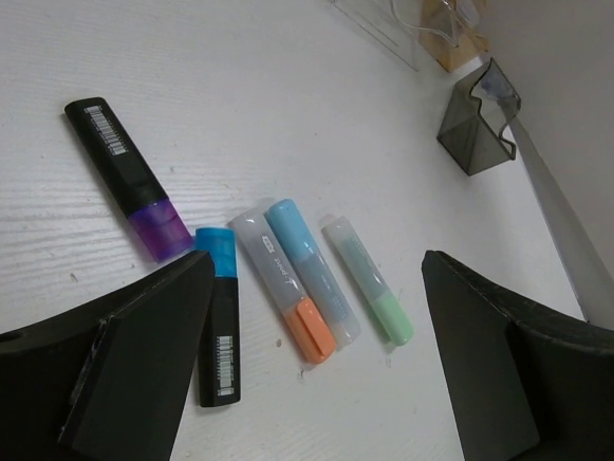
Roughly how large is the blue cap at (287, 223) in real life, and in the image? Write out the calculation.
Physical size ≈ 4.5 cm
Endpoints: (276, 203), (306, 257)
Size in pixels = √((306 - 276)² + (257 - 203)²) = 62 px
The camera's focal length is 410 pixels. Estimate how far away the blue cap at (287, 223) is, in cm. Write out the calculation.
Distance from the camera = focal length · physical size / size in pixels = 410 · 4.5 / 62 = 29.8 cm
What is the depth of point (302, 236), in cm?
30.3
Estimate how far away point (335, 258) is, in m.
0.343
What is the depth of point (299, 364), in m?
0.286
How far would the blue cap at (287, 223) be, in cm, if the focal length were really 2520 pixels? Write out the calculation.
Distance from the camera = focal length · physical size / size in pixels = 2520 · 4.5 / 62 = 182.9 cm
